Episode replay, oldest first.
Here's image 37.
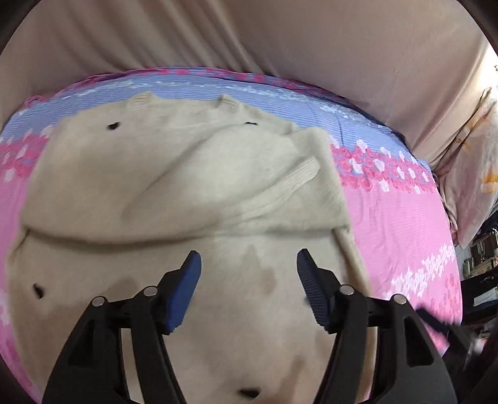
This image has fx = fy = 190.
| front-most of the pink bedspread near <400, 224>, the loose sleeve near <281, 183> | The loose sleeve |
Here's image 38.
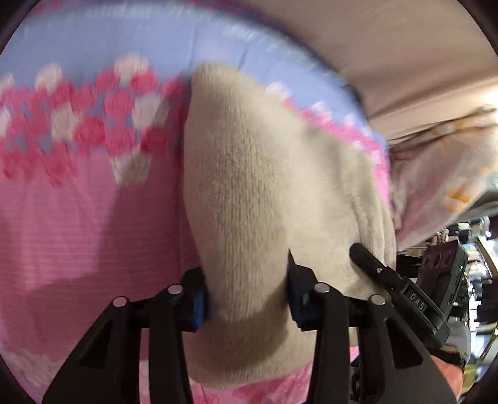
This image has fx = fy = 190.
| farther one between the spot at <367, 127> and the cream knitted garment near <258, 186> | The spot at <367, 127> |
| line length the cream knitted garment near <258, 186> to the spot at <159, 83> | 15.6 centimetres |
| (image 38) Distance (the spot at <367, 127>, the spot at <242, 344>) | 50.4 centimetres |
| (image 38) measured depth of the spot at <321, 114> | 28.2 centimetres |
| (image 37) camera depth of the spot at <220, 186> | 20.2 centimetres |
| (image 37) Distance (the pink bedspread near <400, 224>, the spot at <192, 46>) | 58.2 centimetres |
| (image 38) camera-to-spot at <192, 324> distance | 6.4 centimetres |
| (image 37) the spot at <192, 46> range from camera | 31.5 centimetres |
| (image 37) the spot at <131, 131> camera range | 23.3 centimetres |
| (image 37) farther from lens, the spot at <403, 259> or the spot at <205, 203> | The spot at <403, 259> |
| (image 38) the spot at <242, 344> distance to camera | 7.7 centimetres |
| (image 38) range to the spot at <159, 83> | 15.3 centimetres |
